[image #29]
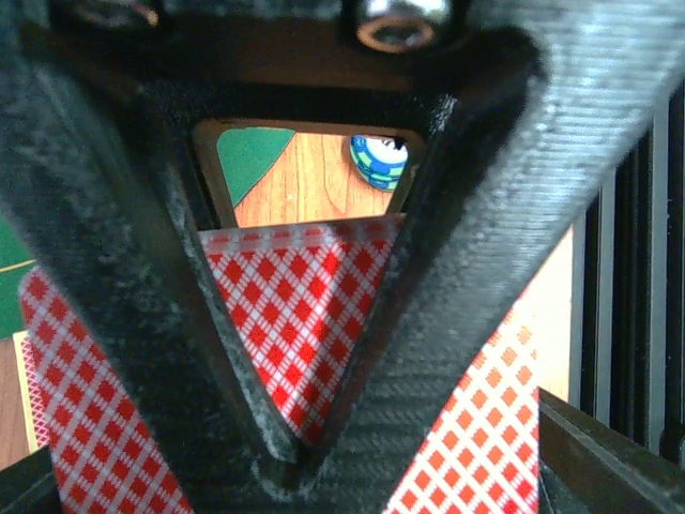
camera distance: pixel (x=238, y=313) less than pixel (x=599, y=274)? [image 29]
Yes
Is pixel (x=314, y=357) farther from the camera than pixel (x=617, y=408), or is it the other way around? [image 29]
pixel (x=617, y=408)
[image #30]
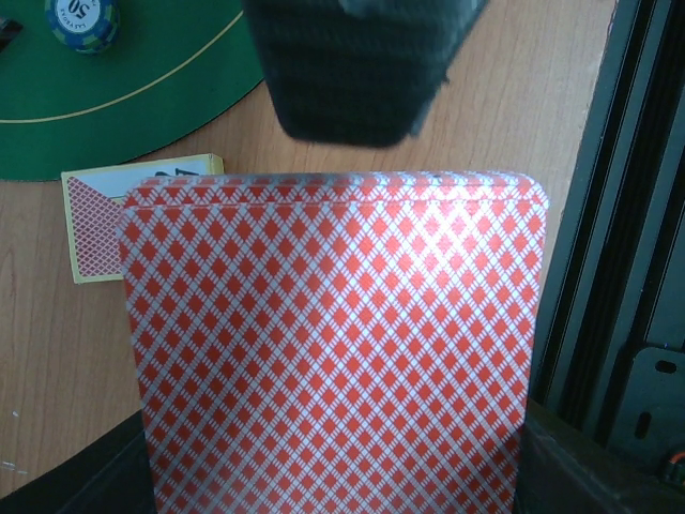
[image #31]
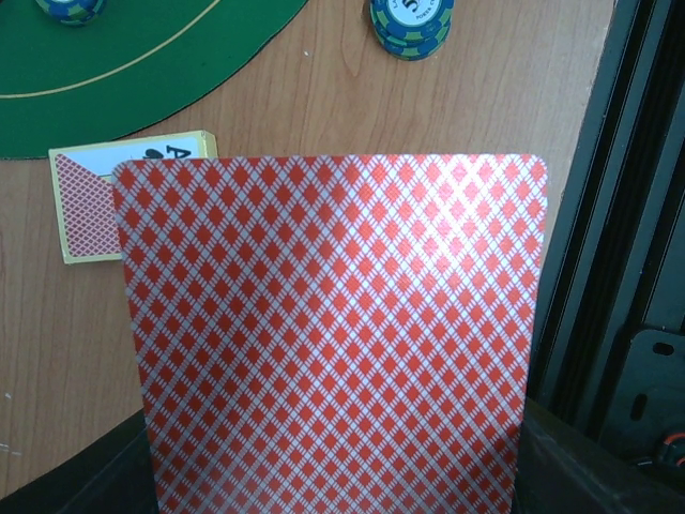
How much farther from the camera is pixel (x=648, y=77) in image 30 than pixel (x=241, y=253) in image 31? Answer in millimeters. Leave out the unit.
171
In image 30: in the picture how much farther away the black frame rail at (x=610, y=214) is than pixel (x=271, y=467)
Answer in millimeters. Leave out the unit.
185
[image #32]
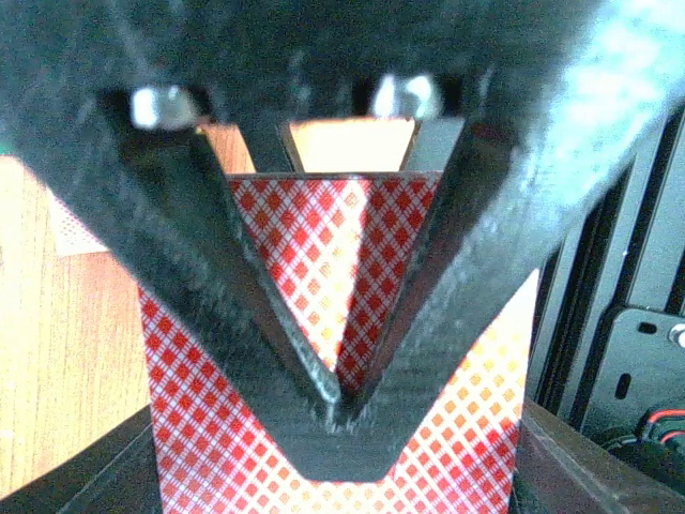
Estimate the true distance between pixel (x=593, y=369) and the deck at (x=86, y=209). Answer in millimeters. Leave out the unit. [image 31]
302
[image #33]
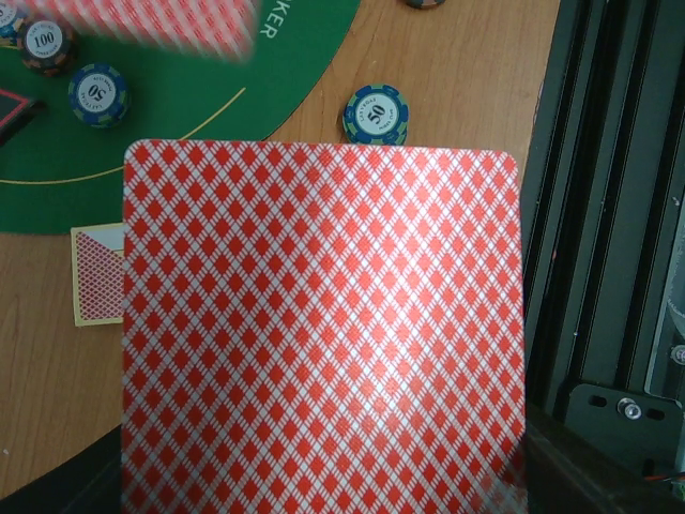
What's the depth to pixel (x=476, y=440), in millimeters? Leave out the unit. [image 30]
71
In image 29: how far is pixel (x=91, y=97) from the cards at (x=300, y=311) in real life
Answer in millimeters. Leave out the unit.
31
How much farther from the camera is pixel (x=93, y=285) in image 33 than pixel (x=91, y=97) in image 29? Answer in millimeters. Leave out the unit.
232
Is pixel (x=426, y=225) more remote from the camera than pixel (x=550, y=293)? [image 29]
No
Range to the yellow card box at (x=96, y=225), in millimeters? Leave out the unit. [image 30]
237
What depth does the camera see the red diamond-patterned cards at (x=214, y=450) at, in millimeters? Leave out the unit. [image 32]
75
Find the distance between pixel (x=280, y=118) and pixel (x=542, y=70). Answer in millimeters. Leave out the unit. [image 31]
143
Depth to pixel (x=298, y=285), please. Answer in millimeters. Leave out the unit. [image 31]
63
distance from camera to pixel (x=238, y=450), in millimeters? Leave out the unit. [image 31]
69
